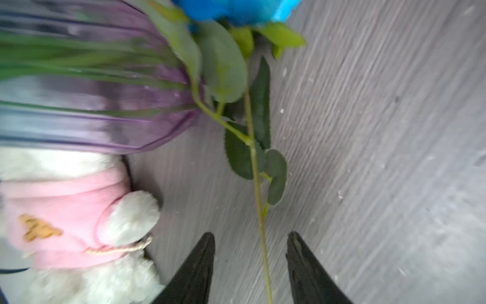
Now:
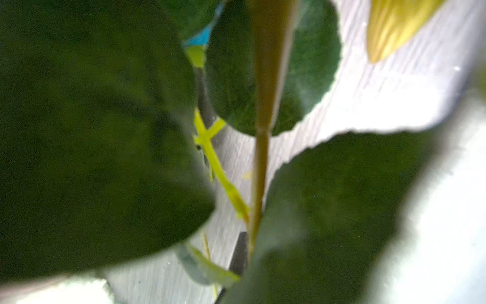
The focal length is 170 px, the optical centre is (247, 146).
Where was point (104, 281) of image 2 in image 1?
[151, 262]
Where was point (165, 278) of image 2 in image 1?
hidden
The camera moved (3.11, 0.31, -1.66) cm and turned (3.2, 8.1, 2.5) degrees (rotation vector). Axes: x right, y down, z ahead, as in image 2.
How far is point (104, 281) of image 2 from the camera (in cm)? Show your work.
Match in image 1: (151, 262)
Lens distortion: small, but non-square pixels can throw off triangulation
Estimated depth ≈ 22.6 cm
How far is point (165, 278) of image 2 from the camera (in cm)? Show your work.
Match in image 1: hidden, so can't triangulate
Estimated depth ≈ 17.8 cm
